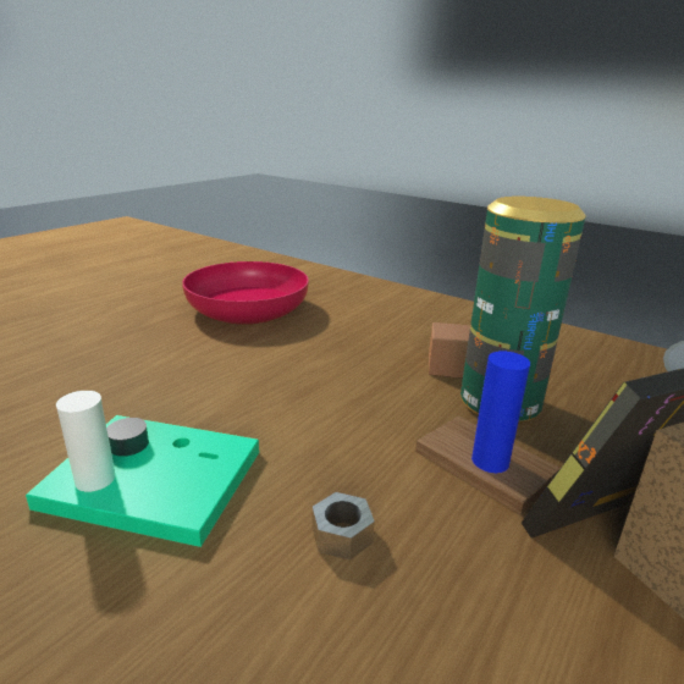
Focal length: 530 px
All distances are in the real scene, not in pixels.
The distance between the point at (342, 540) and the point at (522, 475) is 107 mm.
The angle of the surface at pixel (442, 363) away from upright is 0°.
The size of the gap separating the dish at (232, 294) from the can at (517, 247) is 168 mm.
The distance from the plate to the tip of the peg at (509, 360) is 62 mm.
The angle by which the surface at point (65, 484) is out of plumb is 90°.
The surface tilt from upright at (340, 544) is 0°.
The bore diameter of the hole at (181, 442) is 9 mm.
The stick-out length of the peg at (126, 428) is 11 mm.
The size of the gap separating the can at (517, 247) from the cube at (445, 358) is 10 mm.
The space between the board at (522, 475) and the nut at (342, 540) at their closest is 62 mm.
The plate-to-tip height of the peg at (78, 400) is 45 mm.
